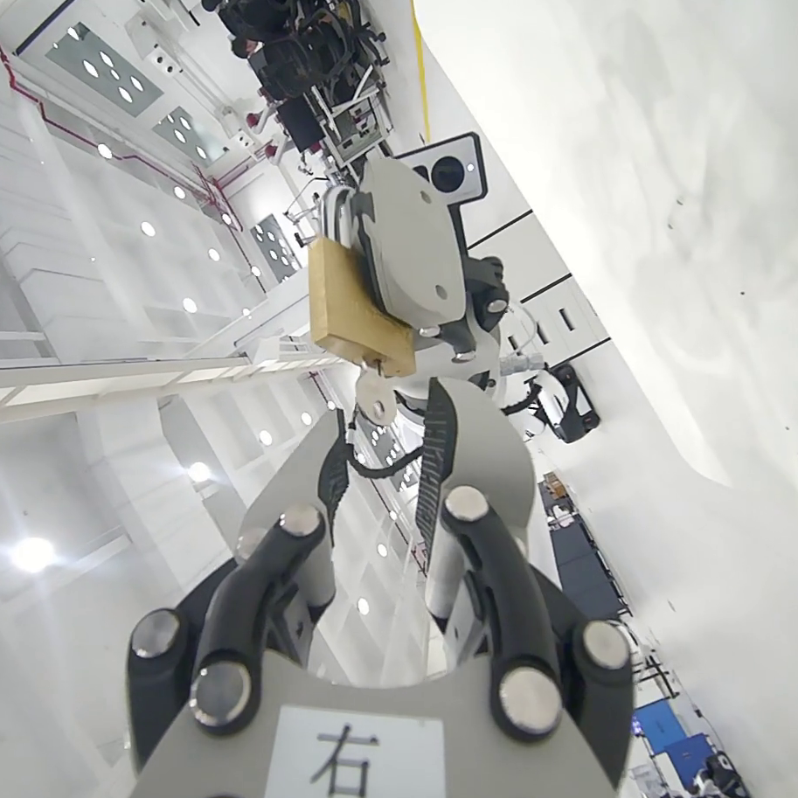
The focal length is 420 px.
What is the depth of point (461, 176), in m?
0.221
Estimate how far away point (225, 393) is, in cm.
486.0
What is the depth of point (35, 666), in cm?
242.4
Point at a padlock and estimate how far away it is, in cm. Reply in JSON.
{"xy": [349, 306], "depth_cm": 12.1}
